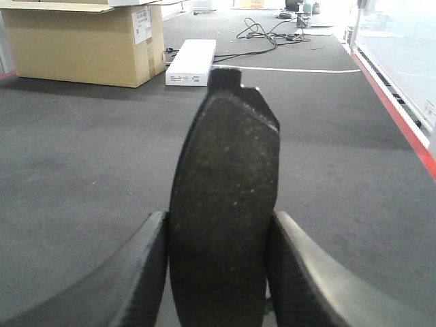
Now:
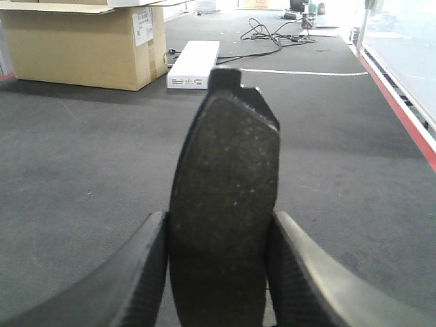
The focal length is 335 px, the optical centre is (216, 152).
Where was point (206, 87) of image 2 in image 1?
[204, 85]
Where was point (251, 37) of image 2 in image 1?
[246, 36]
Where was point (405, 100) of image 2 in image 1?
[398, 98]
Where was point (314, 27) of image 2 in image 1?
[309, 26]
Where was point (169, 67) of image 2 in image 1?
[168, 64]
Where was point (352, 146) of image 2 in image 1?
[344, 138]
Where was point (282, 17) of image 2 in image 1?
[277, 16]
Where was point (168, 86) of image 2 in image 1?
[167, 83]
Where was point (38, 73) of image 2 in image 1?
[39, 70]
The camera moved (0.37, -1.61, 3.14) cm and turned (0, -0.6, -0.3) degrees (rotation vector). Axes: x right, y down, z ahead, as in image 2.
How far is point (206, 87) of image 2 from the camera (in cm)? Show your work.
Same point in image 1: (204, 85)
Lens distortion: small
Corrected for the turn = (204, 85) rotated by (0, 0.6, 0.3) degrees = (208, 85)
Shift in x = 208 - 206 = 2 px, too small to triangulate
Depth: about 107.9 cm
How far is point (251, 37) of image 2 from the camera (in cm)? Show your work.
Same point in image 1: (246, 36)
Lens distortion: small
Corrected for the turn = (246, 36) rotated by (0, 0.6, 0.3) degrees = (250, 36)
Shift in x = 250 - 251 = -1 px, too small to triangulate
Depth: about 187.1 cm
